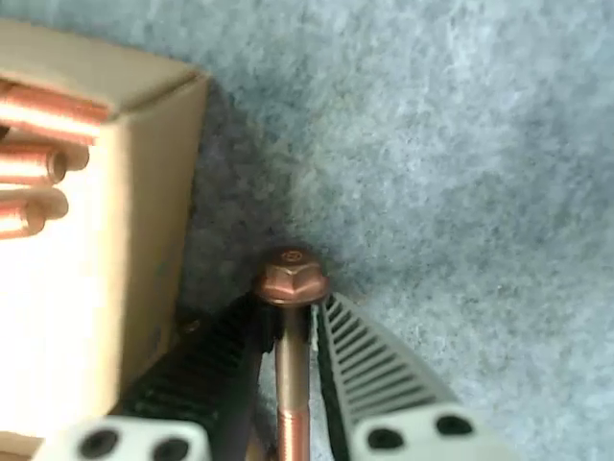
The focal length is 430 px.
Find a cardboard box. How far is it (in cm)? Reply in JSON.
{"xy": [144, 240], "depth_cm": 7.6}
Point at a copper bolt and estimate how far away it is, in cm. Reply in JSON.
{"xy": [290, 280], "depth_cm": 10.9}
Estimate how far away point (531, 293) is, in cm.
13.0
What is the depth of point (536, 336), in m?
0.137
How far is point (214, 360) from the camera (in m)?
0.097
